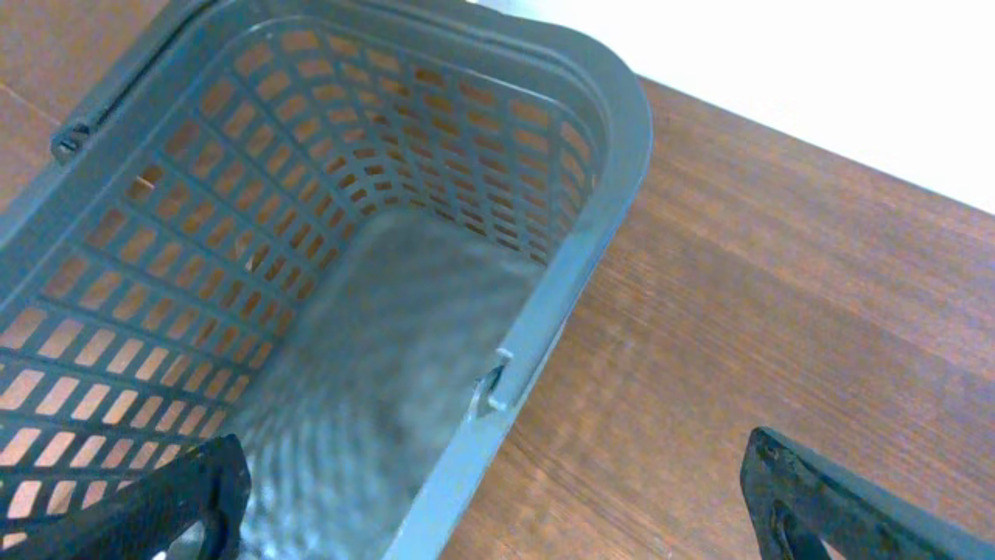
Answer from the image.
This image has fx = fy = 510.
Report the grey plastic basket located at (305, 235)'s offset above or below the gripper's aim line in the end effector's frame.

9.6 centimeters down.

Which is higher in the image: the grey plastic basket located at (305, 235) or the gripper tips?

The grey plastic basket located at (305, 235).

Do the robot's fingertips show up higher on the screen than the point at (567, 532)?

Yes.

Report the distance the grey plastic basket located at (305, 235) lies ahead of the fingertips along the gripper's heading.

~36.9 centimeters.

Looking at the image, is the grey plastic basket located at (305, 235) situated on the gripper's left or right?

Left.

